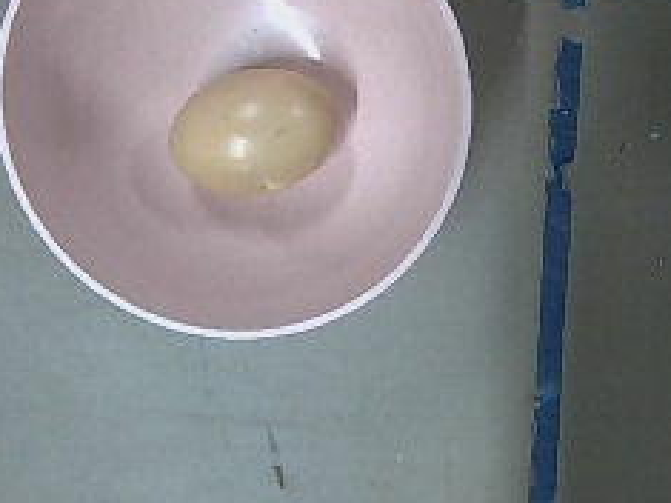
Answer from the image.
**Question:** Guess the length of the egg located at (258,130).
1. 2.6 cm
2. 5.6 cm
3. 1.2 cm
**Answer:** 2

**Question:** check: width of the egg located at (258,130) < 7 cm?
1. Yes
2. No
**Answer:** 1

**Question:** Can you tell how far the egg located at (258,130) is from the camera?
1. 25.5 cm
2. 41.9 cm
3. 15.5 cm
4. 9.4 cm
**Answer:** 2

